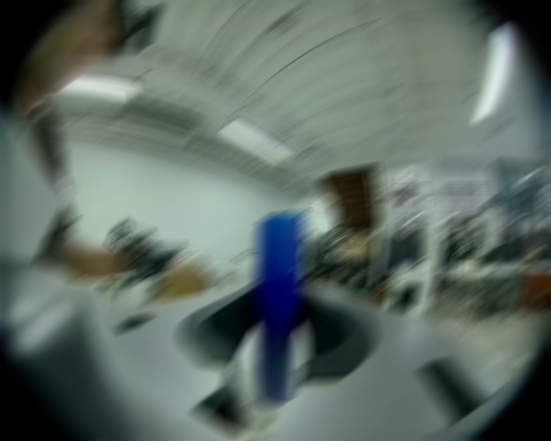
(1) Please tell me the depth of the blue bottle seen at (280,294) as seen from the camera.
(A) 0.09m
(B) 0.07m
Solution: A
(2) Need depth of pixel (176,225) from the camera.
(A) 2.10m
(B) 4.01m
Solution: A
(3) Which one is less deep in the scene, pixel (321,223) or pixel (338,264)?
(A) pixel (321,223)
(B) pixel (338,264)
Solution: B
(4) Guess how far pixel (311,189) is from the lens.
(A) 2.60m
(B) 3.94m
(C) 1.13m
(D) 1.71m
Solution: B
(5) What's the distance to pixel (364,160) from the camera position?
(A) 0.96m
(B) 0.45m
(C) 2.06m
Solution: C
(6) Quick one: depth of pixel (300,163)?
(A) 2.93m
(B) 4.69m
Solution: A
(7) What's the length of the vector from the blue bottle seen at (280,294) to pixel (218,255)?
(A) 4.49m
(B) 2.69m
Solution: B
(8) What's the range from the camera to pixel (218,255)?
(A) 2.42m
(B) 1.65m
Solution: A
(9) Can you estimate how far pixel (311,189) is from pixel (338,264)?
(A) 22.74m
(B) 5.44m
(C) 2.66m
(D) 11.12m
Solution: C
